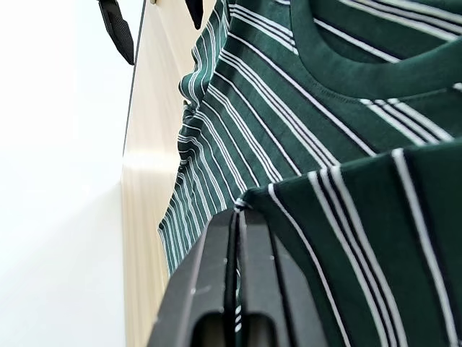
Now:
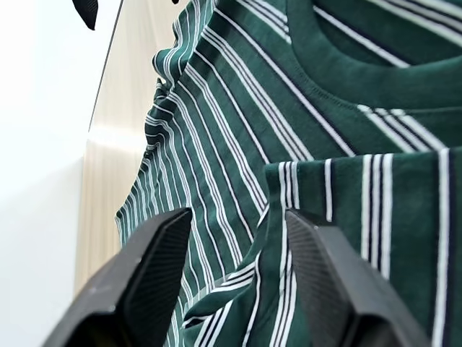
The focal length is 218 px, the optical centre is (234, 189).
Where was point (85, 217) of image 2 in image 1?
[128, 235]
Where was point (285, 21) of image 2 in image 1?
[291, 35]
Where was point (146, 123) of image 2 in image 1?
[178, 141]
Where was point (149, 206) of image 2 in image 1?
[188, 214]
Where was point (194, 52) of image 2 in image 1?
[214, 73]
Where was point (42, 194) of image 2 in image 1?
[89, 218]
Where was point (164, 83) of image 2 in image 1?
[190, 104]
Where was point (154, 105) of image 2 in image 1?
[183, 125]
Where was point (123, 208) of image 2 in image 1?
[164, 220]
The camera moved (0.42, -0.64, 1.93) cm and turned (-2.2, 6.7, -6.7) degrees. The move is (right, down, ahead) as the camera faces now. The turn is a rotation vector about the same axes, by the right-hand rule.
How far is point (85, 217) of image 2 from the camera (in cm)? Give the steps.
Same point in image 1: (128, 235)
Lens distortion: small
Corrected for the turn = (128, 235) rotated by (2.2, -6.7, 6.7) degrees = (91, 214)
Parallax in x = 91 − 85 = 6 px, too small to triangulate
Depth by eye ≈ 61.5 cm
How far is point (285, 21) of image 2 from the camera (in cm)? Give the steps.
Same point in image 1: (291, 35)
Lens distortion: small
Corrected for the turn = (291, 35) rotated by (2.2, -6.7, 6.7) degrees = (284, 33)
Parallax in y = 33 − 21 = 12 px
Pixels from centre = 33 − 189 = -156 px
Depth = (focal length × move down − pixels from centre × move ahead) ÷ parallax = (218 × (-0.64) − (-156) × 1.93) ÷ 12 = (-139.52 − (-301.08)) ÷ 12 = 161.56 ÷ 12 = 13.5 cm
